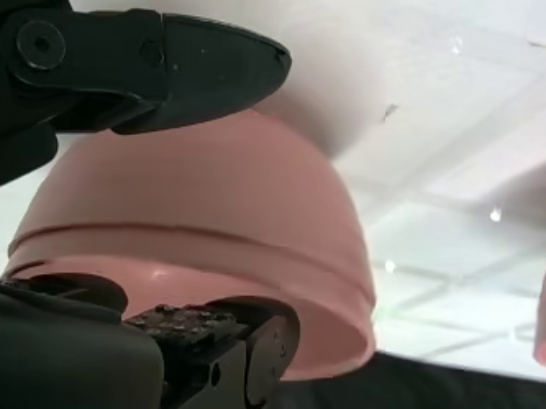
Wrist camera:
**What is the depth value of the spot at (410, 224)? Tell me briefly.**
The spot at (410, 224) appears at a camera distance of 31.6 centimeters.

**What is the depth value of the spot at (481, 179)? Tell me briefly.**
The spot at (481, 179) appears at a camera distance of 26.4 centimeters.

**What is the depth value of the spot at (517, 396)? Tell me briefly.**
The spot at (517, 396) appears at a camera distance of 79.4 centimeters.

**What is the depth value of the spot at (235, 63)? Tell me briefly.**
The spot at (235, 63) appears at a camera distance of 11.7 centimeters.

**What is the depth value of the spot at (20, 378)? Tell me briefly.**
The spot at (20, 378) appears at a camera distance of 6.7 centimeters.

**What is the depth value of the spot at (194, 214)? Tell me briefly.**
The spot at (194, 214) appears at a camera distance of 16.4 centimeters.

